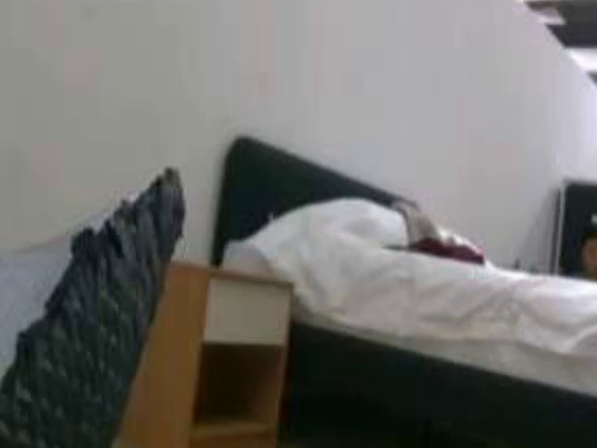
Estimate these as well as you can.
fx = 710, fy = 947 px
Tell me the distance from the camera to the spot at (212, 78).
Approximately 2.58 meters.

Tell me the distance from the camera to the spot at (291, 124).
Approximately 2.87 meters.

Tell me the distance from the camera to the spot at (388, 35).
Approximately 3.25 meters.

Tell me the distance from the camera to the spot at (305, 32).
Approximately 2.88 meters.

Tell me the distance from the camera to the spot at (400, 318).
Approximately 2.14 meters.

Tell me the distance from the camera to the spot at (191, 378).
Approximately 2.03 meters.

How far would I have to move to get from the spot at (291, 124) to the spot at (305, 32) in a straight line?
Approximately 0.28 meters.

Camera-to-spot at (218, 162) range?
Approximately 2.63 meters.

